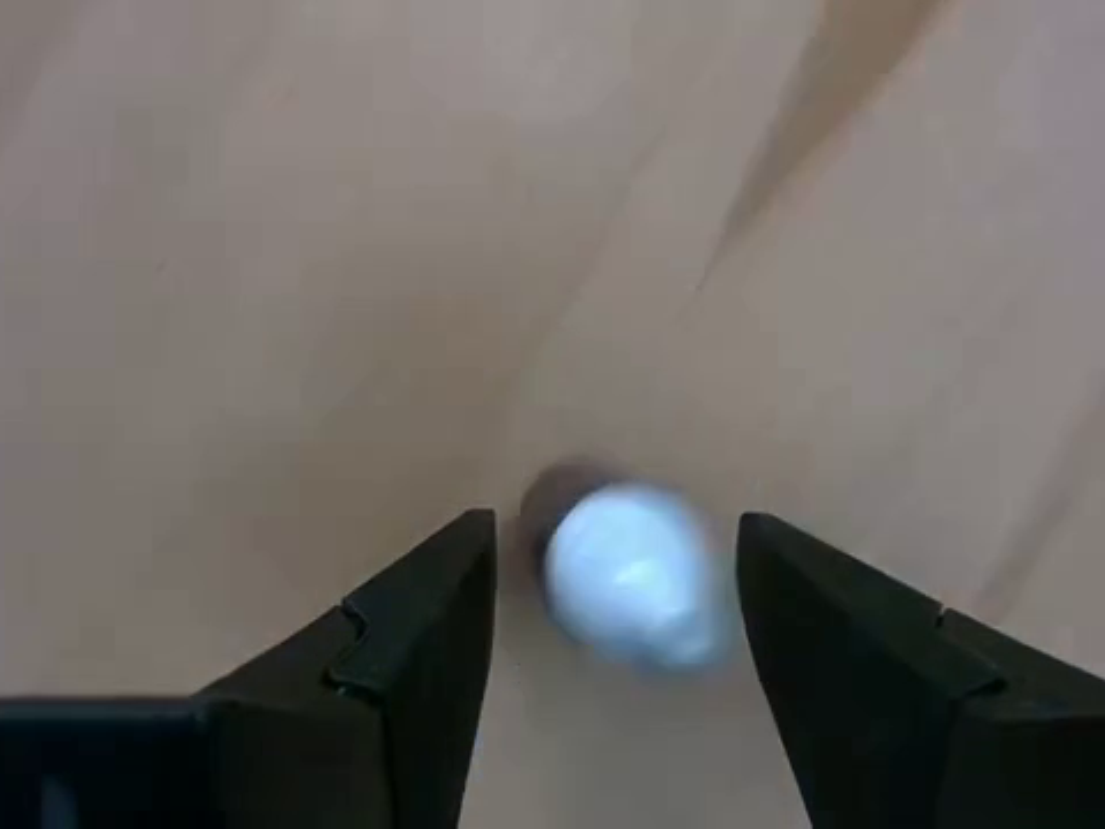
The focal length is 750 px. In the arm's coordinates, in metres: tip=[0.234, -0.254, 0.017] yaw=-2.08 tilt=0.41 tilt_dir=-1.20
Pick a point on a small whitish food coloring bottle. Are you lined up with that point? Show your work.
Small whitish food coloring bottle: pixel (627, 572)
Going straight down, the gripper lands at: (631, 550)
Offset right in the image ≈ -0.003 m
Offset up in the image ≈ -0.001 m
Image right, in the arm's axes = (cos(yaw), sin(yaw)) = (cos(-2.08), sin(-2.08)) = (-0.487, -0.873)
Image up, in the arm's axes = (-sin(yaw), cos(yaw)) = (0.873, -0.487)
Move = offset right × image right + offset up × image up = -0.003 × (-0.487, -0.873) + (-0.001) × (0.873, -0.487) = (0.001, 0.003) m
New position = tip + move = (0.234, -0.254) + (0.001, 0.003) = (0.235, -0.251) m
Length of the move = √(0.001² + 0.003²) = 0.003 m
Lined up (within 0.02 m)? 0.003 < 0.02, so yes
